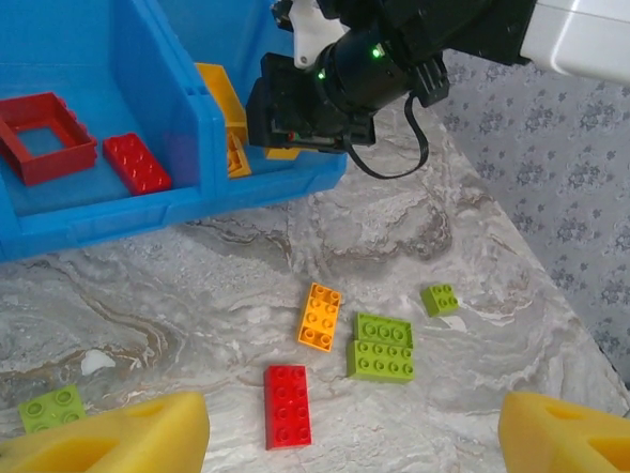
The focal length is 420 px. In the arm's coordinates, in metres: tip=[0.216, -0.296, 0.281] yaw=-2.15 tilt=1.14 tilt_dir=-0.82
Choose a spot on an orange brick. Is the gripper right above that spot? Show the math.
Orange brick: pixel (320, 316)
Spot straight below the gripper: below the image
Offset right in the image ~ 0.087 m
Offset up in the image ~ 0.162 m
Image right, in the arm's axes = (cos(yaw), sin(yaw)) = (cos(-2.15), sin(-2.15)) = (-0.547, -0.837)
Image up, in the arm's axes = (-sin(yaw), cos(yaw)) = (0.837, -0.547)
Move = offset right * image right + offset up * image up = 0.087 * (-0.547, -0.837) + 0.162 * (0.837, -0.547) = (0.088, -0.161) m
Goal = tip + move = (0.216, -0.296) + (0.088, -0.161) = (0.304, -0.457) m
Distance to move = sqrt(0.088**2 + (-0.161)**2) = 0.183 m
Lined up (within 0.02 m)? 0.183 >= 0.02, so no
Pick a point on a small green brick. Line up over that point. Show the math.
Small green brick: pixel (440, 299)
Spot straight below the gripper: below the image
Offset right in the image ~ 0.229 m
Offset up in the image ~ 0.218 m
Image right, in the arm's axes = (cos(yaw), sin(yaw)) = (cos(-2.15), sin(-2.15)) = (-0.547, -0.837)
Image up, in the arm's axes = (-sin(yaw), cos(yaw)) = (0.837, -0.547)
Move = offset right * image right + offset up * image up = 0.229 * (-0.547, -0.837) + 0.218 * (0.837, -0.547) = (0.057, -0.311) m
Goal = tip + move = (0.216, -0.296) + (0.057, -0.311) = (0.273, -0.607) m
Distance to move = sqrt(0.057**2 + (-0.311)**2) = 0.316 m
Lined up before moving (within 0.02 m)? 0.316 >= 0.02, so no
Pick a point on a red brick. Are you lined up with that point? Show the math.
Red brick: pixel (136, 163)
Spot straight below the gripper: below the image
Offset right in the image ~ -0.105 m
Offset up in the image ~ 0.268 m
Image right, in the arm's axes = (cos(yaw), sin(yaw)) = (cos(-2.15), sin(-2.15)) = (-0.547, -0.837)
Image up, in the arm's axes = (-sin(yaw), cos(yaw)) = (0.837, -0.547)
Move = offset right * image right + offset up * image up = -0.105 * (-0.547, -0.837) + 0.268 * (0.837, -0.547) = (0.282, -0.059) m
Goal = tip + move = (0.216, -0.296) + (0.282, -0.059) = (0.498, -0.355) m
Distance to move = sqrt(0.282**2 + (-0.059)**2) = 0.288 m
Lined up (within 0.02 m)? 0.288 >= 0.02, so no
